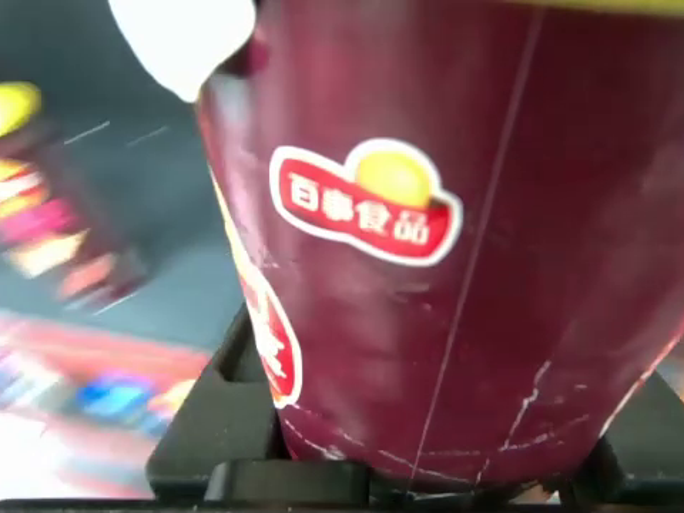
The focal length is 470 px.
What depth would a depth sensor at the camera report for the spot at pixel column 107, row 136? Roughly 26.7 inches.
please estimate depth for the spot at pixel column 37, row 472 16.3 inches or so.
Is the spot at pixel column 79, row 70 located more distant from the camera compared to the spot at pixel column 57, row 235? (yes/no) Yes.
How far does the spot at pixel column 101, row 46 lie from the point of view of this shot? I'd say 22.1 inches.
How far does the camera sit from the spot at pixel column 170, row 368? Estimated at 17.8 inches.
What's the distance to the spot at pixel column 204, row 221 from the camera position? I'd say 21.8 inches.
